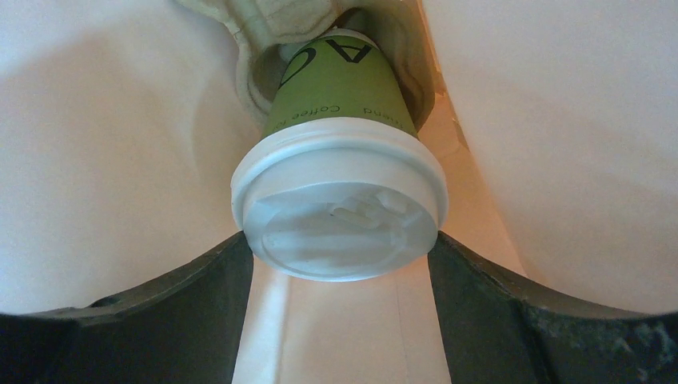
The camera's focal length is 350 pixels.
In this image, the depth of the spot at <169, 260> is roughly 224 mm.
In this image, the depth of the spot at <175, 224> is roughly 220 mm.
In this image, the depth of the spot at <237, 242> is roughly 127 mm.
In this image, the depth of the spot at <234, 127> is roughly 231 mm.
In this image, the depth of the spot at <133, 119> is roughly 188 mm.
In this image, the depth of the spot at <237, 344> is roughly 124 mm.
